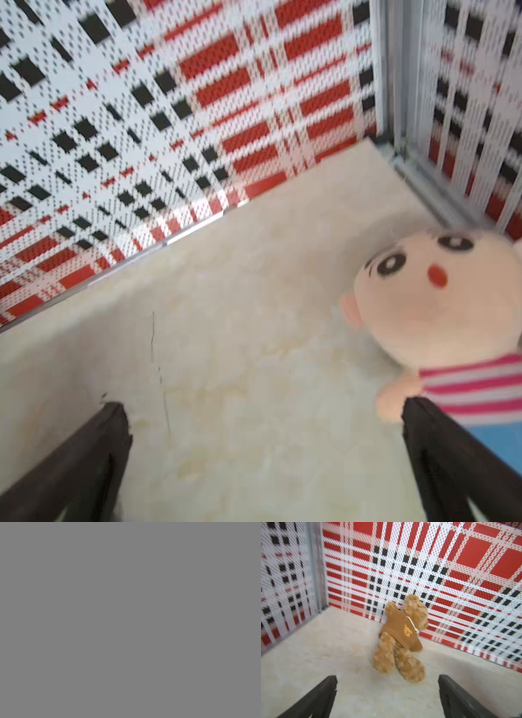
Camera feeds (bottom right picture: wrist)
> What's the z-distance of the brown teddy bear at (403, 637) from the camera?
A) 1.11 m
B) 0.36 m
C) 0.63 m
B)
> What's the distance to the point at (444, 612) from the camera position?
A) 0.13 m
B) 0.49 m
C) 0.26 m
B)
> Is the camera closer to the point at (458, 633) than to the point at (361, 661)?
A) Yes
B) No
B)
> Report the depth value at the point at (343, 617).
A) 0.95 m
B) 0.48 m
B)
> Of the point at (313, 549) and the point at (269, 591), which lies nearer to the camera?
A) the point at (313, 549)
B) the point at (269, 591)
B)
